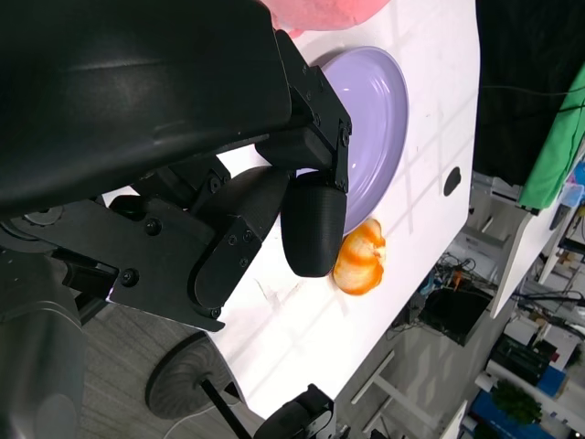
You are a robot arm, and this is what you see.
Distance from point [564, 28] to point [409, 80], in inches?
19.4 inches.

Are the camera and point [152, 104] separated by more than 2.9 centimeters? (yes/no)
Yes.

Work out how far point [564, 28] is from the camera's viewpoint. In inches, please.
27.6 inches.

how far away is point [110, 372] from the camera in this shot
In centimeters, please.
119.0 centimeters.

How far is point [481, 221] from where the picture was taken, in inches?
128.1 inches.

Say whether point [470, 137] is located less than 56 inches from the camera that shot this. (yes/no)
Yes.

